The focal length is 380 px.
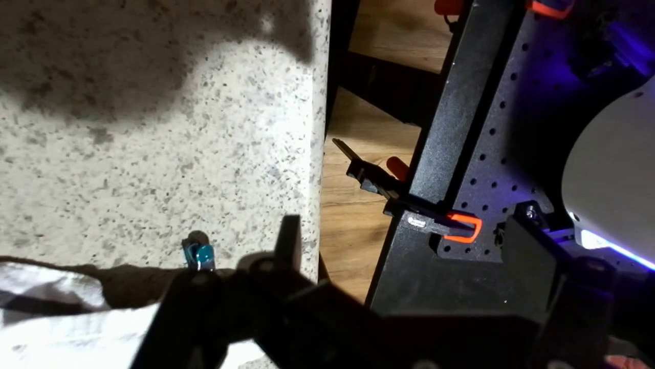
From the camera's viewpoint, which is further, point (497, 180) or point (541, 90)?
point (497, 180)

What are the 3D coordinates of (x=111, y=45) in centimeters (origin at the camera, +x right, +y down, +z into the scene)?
(-14.7, -9.4, 25.2)

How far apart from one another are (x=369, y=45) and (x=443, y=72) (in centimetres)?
86.7

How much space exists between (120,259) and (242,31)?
0.210 meters

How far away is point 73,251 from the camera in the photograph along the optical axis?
0.987 ft

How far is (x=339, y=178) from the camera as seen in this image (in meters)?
1.351

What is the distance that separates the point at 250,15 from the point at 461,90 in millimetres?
192

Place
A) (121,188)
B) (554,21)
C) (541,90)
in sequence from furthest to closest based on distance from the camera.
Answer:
(541,90)
(554,21)
(121,188)

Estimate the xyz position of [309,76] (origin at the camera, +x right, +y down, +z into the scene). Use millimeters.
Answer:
(-16, -85, 292)

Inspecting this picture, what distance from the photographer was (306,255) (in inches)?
14.11

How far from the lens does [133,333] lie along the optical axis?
31.4cm

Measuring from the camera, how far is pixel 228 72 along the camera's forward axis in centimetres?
27.7

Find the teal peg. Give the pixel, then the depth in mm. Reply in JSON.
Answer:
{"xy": [205, 254], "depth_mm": 321}

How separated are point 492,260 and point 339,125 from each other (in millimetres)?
815

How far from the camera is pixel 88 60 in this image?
0.828 ft

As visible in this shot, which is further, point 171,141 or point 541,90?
point 541,90

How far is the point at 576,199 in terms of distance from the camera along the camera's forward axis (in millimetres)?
360

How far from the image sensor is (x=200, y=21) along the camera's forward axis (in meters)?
0.259
